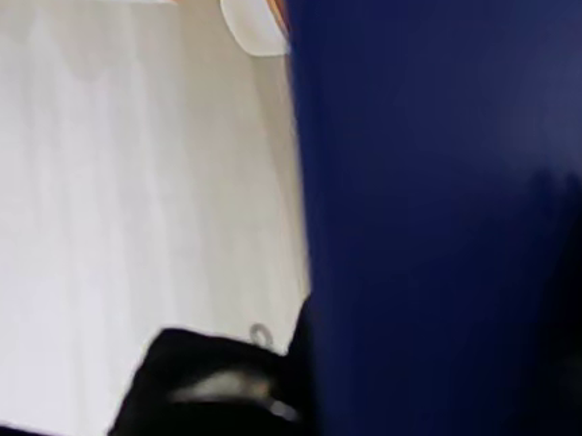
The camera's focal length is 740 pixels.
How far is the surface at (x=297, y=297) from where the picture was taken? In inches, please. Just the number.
15.0

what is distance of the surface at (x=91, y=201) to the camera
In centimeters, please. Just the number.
33.8

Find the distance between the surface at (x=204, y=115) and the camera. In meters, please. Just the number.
0.387

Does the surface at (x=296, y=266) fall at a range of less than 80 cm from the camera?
Yep

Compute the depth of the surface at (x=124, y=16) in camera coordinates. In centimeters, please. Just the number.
38.0

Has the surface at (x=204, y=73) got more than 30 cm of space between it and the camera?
Yep

